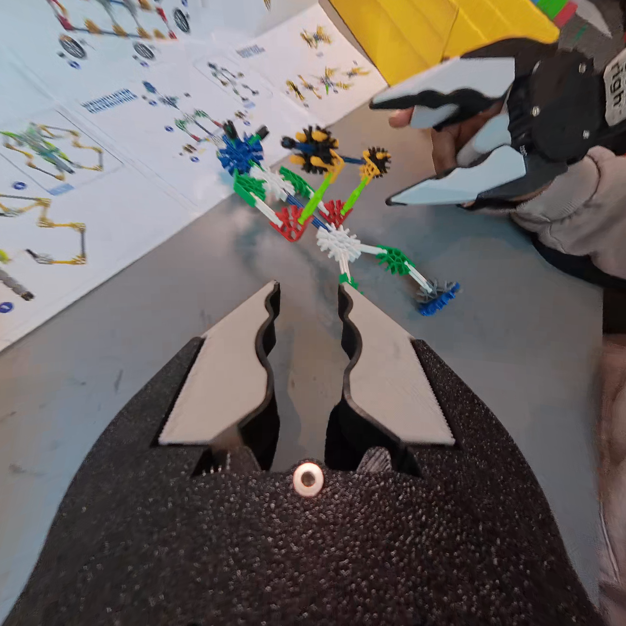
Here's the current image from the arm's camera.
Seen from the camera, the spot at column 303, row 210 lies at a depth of 0.18 m.
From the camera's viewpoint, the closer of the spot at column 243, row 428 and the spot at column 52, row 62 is the spot at column 243, row 428.
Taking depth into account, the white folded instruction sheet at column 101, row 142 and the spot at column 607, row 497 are 0.49 m apart.
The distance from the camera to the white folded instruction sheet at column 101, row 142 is 0.21 m.
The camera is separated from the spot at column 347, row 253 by 0.21 m.
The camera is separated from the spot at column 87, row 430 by 0.14 m.
